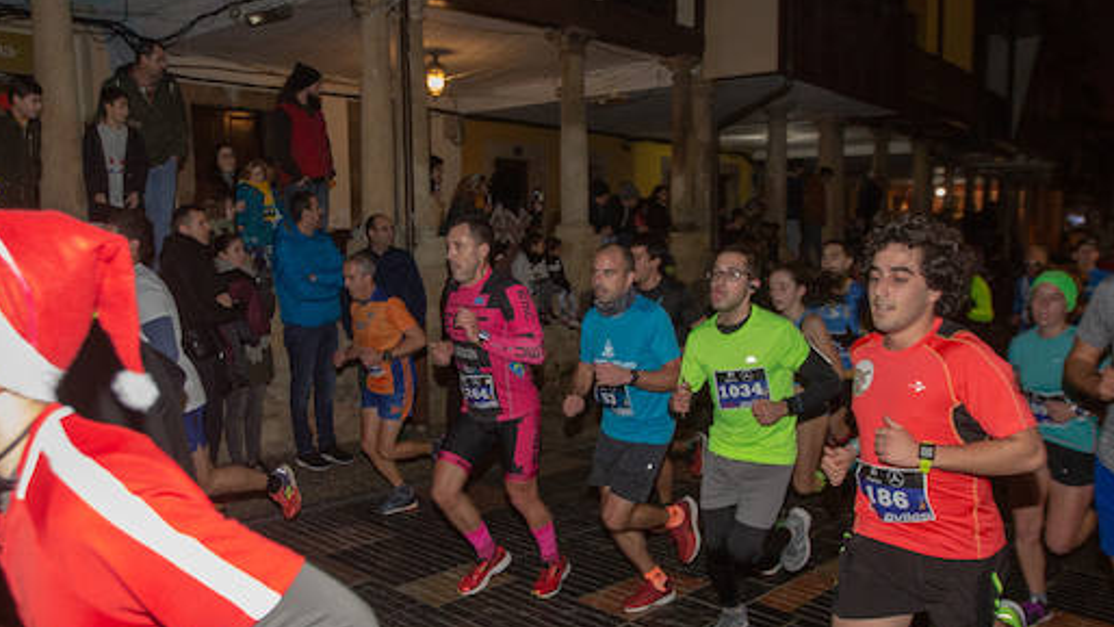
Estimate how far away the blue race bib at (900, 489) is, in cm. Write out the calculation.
Edges: (858, 490), (928, 490)
True span ~ 26.6 cm
Apparent span = 928 - 858 = 70 px
Focal length ~ 850 px
Depth = focal length * true span / apparent span = 850 * 26.6 / 70 = 323.0 cm
